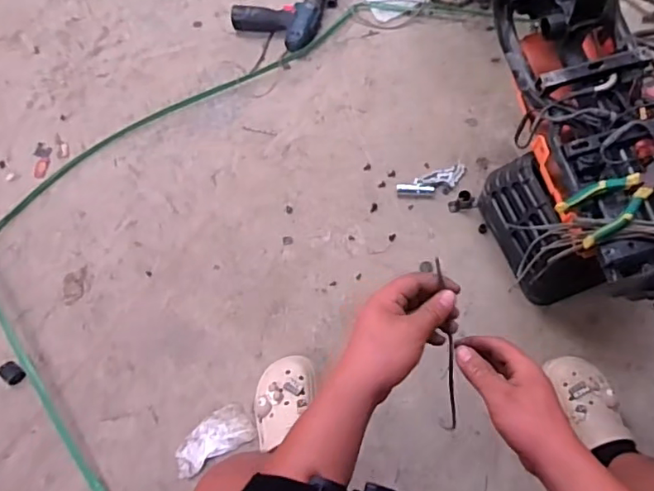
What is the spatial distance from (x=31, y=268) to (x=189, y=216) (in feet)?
1.06

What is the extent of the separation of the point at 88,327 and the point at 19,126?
0.52 metres

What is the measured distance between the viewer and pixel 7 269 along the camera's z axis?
1.18 meters

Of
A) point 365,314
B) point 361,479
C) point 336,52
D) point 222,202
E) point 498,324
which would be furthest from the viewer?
point 336,52

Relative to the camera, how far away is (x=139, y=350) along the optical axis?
110.9 cm

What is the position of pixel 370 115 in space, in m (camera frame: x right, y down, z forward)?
(0.101, -0.292, 1.278)

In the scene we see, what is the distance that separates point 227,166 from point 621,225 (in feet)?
2.69

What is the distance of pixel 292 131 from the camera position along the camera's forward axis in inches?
50.82

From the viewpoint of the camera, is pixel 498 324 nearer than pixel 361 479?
No

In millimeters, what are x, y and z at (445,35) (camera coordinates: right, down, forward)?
(286, -501, 1355)

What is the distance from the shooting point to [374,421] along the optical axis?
40.10 inches

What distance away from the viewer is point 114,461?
1.03 metres

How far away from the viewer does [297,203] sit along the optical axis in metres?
1.22

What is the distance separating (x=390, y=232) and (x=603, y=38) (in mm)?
537

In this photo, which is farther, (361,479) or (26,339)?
(26,339)

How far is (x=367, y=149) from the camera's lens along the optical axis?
1250 mm

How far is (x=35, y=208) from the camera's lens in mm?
1240

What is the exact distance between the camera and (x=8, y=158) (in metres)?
1.30

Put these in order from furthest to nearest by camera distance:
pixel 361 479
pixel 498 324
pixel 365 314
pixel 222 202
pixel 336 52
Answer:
pixel 336 52
pixel 222 202
pixel 498 324
pixel 361 479
pixel 365 314

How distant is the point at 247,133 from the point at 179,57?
271 millimetres

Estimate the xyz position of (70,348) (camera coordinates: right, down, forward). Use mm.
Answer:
(-490, 200, 1110)

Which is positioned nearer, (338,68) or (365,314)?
(365,314)

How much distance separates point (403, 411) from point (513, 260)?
360mm
